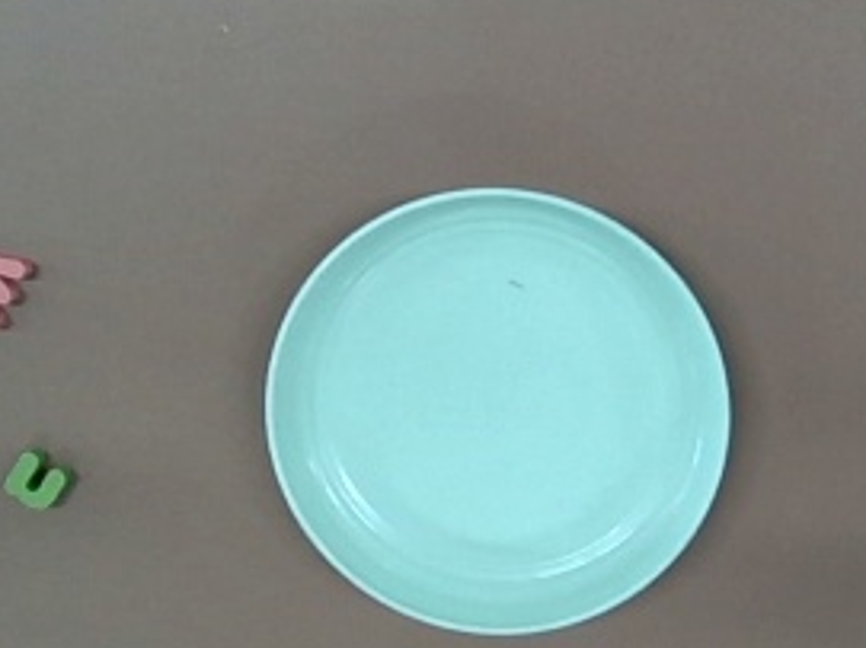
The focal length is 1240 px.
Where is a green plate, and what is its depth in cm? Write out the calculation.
Pixel: (496, 413)
Edges: (335, 248), (660, 574)
Apparent size = sqrt((660 - 335)**2 + (574 - 248)**2) = 460 px
True size ~ 19.9 cm
Distance from the camera = focal length * true size / apparent size = 1240 * 19.9 / 460 = 53.6 cm
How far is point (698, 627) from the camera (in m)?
0.573
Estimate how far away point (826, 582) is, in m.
0.564
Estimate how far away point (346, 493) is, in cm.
55.8
